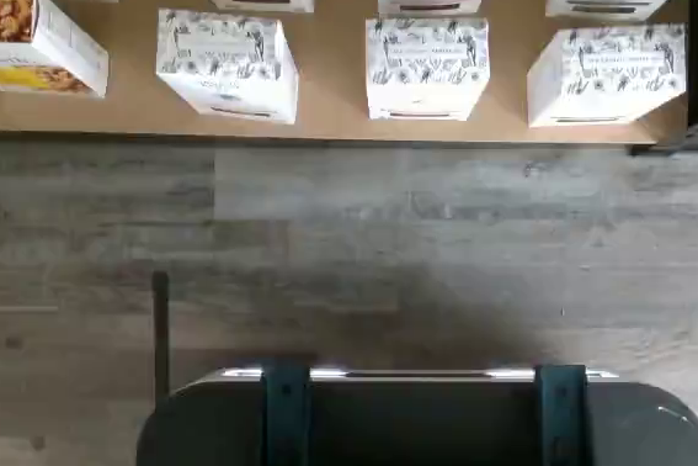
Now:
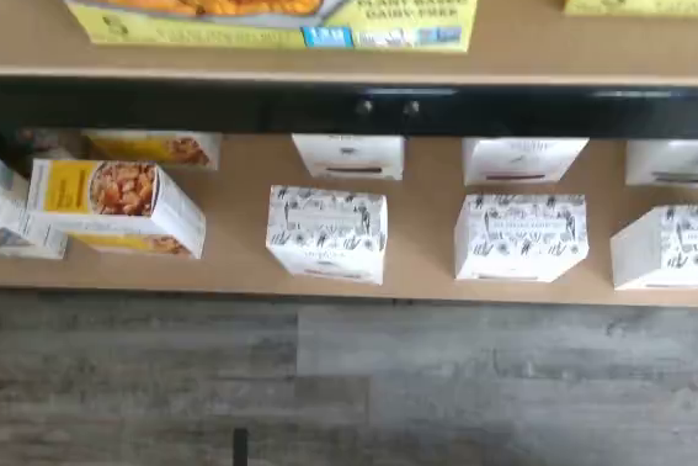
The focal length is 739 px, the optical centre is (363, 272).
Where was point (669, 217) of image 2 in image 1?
[571, 41]
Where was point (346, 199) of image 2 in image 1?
[238, 23]
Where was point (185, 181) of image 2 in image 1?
[85, 14]
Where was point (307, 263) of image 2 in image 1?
[209, 97]
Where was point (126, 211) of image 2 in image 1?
[5, 37]
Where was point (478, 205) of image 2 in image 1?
[377, 30]
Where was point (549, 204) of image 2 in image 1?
[450, 28]
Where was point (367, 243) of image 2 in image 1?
[261, 71]
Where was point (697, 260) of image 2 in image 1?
[597, 85]
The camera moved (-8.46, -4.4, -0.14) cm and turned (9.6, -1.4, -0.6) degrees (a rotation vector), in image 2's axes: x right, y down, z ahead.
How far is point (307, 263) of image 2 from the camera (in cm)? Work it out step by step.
Same point in image 1: (209, 97)
Lens distortion: small
Corrected for the turn = (209, 97) rotated by (-9.6, 1.4, 0.6) degrees = (233, 223)
Shift in x = 233 − 307 = -74 px
Pixels from centre = 233 − 363 = -130 px
Depth = (focal length × move right − pixels from centre × move ahead) ÷ shift = (739 × (-8.46) − (-130) × (-0.14)) ÷ (-74) = (-6251.94 − 18.2) ÷ (-74) = -6270.14 ÷ (-74) = 84.7 cm
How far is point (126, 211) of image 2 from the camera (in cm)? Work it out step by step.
Same point in image 1: (5, 37)
Lens distortion: small
Corrected for the turn = (5, 37) rotated by (-9.6, 1.4, 0.6) degrees = (42, 166)
Shift in x = 42 − 126 = -84 px
Pixels from centre = 42 − 363 = -321 px
Depth = (focal length × move right − pixels from centre × move ahead) ÷ shift = (739 × (-8.46) − (-321) × (-0.14)) ÷ (-84) = (-6251.94 − 44.94) ÷ (-84) = -6296.88 ÷ (-84) = 75.0 cm
